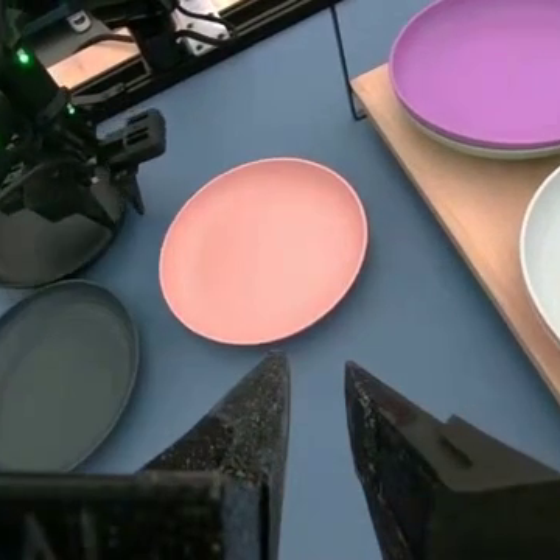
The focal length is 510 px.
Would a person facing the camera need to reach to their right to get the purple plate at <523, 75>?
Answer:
No
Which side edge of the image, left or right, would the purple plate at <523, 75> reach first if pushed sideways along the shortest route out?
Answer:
Right
